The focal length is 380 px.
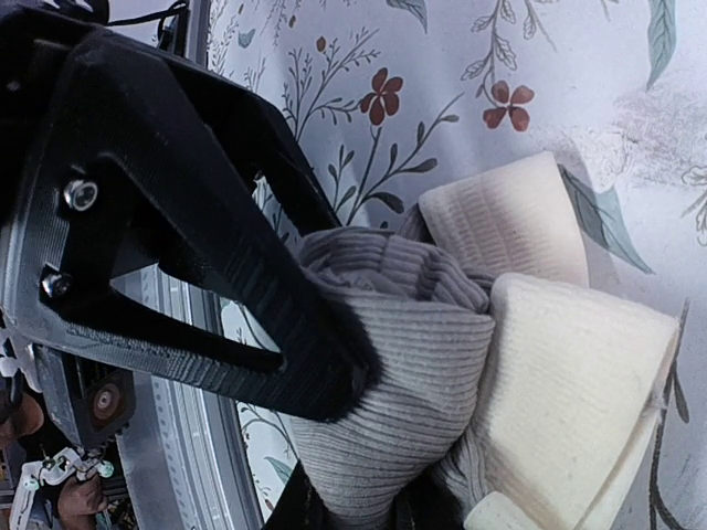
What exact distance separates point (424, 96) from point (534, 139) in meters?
0.038

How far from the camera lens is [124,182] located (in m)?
0.062

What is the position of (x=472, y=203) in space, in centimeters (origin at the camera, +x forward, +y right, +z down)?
(8.6, 2.8, -1.4)

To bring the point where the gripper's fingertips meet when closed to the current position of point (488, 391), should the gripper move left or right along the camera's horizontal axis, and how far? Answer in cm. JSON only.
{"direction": "right", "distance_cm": 2.6}

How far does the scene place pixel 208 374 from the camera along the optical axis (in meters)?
0.067

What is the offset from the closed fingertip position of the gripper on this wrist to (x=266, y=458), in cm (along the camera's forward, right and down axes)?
(6.7, -4.4, 4.2)

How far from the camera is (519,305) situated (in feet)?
0.223

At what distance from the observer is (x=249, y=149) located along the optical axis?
103 millimetres

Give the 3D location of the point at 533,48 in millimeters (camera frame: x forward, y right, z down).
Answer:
(79, 46, -55)

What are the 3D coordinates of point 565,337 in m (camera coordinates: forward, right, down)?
(0.062, 0.039, 0.014)

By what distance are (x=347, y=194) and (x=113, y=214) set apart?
79 mm

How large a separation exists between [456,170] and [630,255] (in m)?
0.050

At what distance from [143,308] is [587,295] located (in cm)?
9.1

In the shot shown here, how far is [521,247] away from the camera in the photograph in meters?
0.079

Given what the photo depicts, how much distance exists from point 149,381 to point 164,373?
303 mm

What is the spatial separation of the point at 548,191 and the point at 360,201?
0.203 ft

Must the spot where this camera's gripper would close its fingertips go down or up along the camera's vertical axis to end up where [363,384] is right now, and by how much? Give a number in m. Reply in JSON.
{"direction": "up", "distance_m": 0.030}

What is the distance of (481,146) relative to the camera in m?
0.091

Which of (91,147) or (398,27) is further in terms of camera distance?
(398,27)

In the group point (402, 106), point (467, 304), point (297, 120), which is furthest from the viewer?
point (297, 120)

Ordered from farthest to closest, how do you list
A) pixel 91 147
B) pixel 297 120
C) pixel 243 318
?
pixel 243 318 → pixel 297 120 → pixel 91 147

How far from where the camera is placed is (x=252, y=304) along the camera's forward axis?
0.062 metres

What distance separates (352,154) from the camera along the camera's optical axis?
125 millimetres

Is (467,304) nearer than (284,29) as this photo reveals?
Yes

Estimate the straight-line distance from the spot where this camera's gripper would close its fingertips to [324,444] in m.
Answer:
0.033

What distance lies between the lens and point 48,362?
0.301 ft

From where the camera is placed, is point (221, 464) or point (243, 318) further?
point (221, 464)
